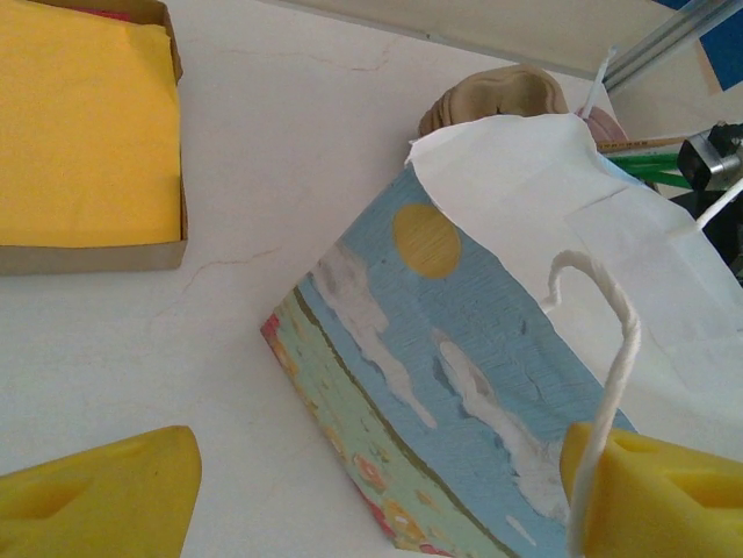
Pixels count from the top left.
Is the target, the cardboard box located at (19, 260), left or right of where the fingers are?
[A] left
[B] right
A
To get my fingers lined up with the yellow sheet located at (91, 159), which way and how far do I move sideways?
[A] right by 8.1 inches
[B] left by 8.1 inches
B
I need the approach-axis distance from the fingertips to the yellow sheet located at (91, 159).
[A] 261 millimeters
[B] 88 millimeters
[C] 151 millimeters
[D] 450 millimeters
A
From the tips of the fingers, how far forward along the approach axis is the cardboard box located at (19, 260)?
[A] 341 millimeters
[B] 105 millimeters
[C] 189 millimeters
C
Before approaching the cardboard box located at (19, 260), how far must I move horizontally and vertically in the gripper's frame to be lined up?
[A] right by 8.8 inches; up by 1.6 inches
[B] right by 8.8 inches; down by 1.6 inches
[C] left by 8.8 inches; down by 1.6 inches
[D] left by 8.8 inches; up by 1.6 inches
C
